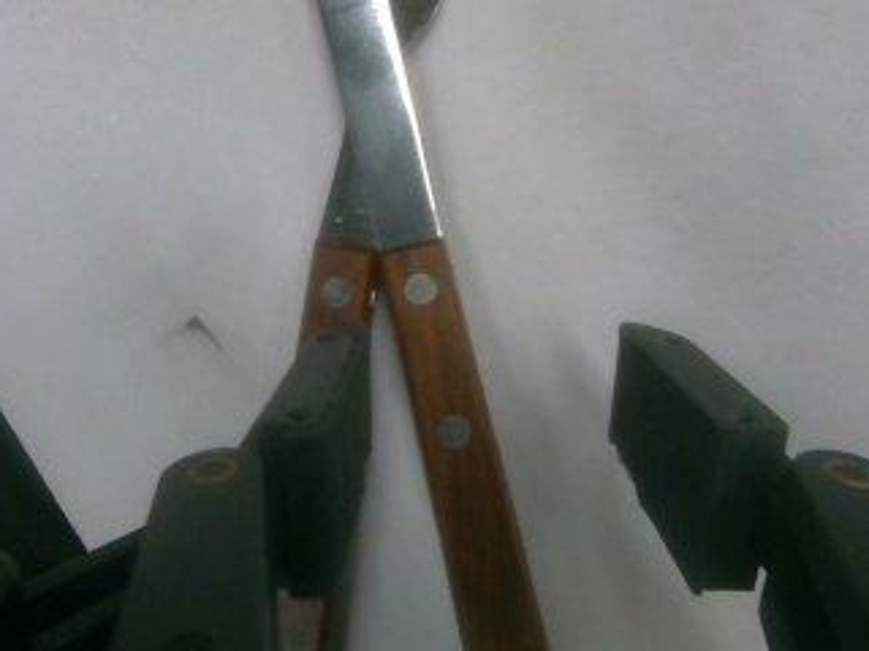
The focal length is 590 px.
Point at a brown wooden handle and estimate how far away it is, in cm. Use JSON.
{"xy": [492, 595], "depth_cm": 9.7}
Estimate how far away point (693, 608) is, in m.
0.12
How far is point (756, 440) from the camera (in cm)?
6.7
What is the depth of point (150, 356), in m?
0.13
